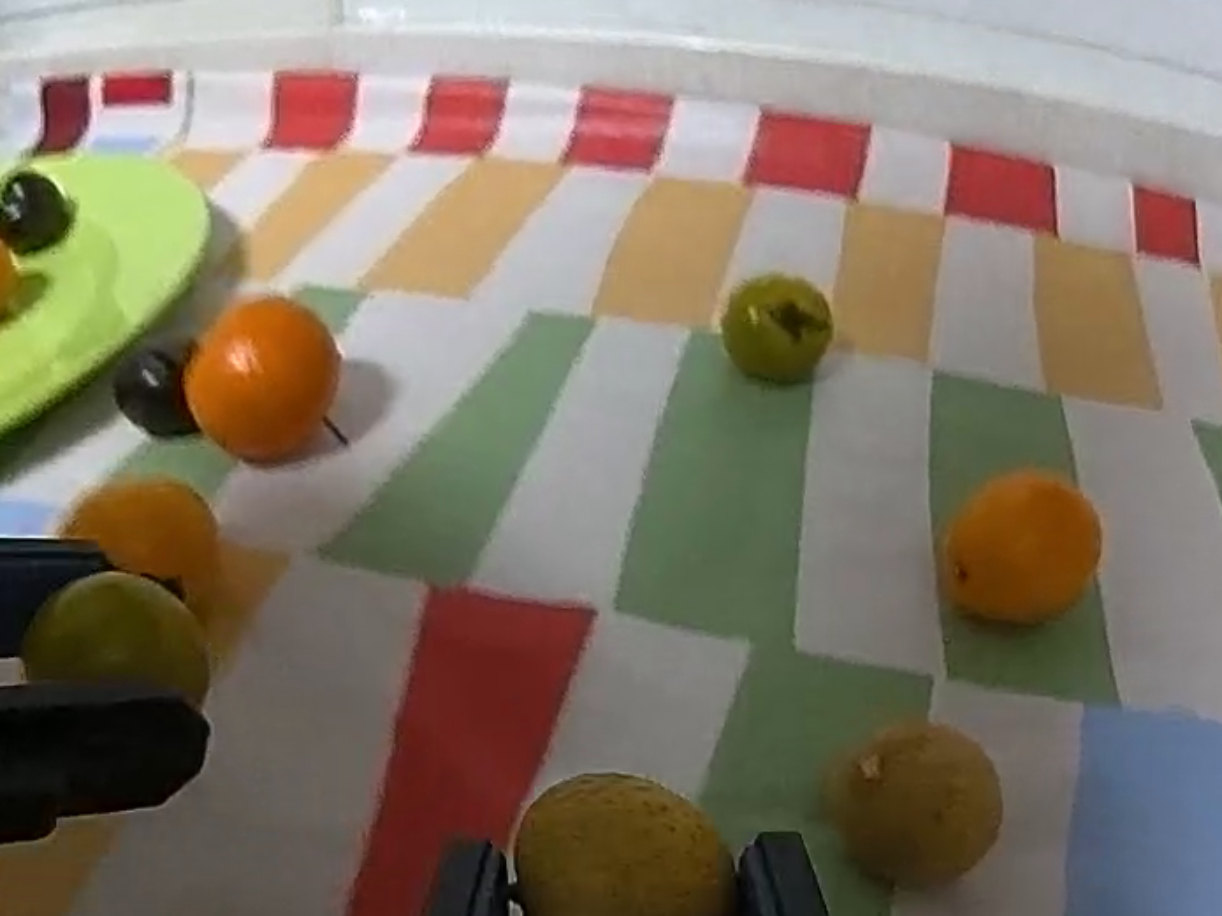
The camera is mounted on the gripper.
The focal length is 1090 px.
Q: Does the green fruit at pixel <776, 320> have a width above 0.6 inches?
A: Yes
Q: Someone wants to drag the yellowish fruit at pixel <619, 860> to the small dark fruit at pixel <34, 210>. Do they drag it right or left in the picture?
A: Left
Q: In terms of the image's left and right, which way does the small dark fruit at pixel <34, 210> go to reach the green fruit at pixel <776, 320>?
A: Right
Q: Quick one: is the yellowish fruit at pixel <619, 860> farther from the lens than the green fruit at pixel <776, 320>, or closer?
A: Closer
Q: Down or up in the picture: which way must the yellowish fruit at pixel <619, 860> go to end up at the small dark fruit at pixel <34, 210>?
A: Up
Q: Considering only the vertical axis of the image, is the green fruit at pixel <776, 320> down or up from the yellowish fruit at pixel <619, 860>?
A: Up
